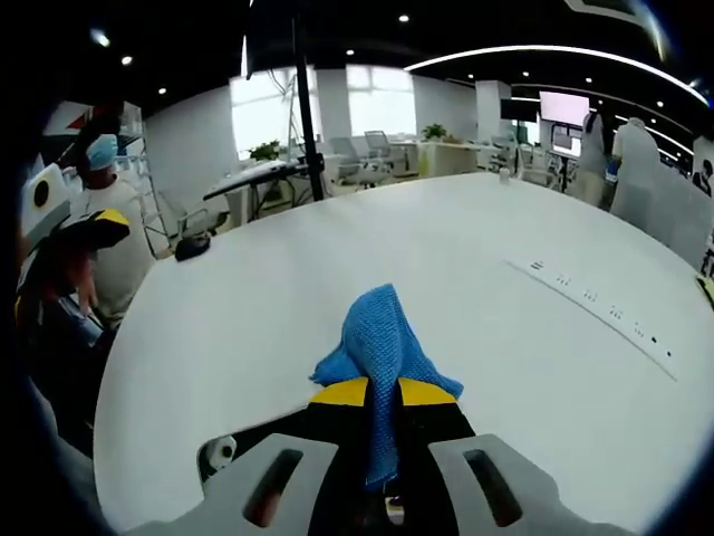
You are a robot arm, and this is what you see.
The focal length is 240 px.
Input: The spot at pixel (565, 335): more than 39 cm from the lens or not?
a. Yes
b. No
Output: b
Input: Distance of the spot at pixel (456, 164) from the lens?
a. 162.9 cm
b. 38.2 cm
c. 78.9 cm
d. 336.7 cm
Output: d
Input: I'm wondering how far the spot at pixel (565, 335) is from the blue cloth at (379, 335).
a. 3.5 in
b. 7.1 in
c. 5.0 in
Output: b
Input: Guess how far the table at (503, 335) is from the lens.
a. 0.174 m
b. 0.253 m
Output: a
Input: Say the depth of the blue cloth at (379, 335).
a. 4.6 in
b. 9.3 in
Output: a
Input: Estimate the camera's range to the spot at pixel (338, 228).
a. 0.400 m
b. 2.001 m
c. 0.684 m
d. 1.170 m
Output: a
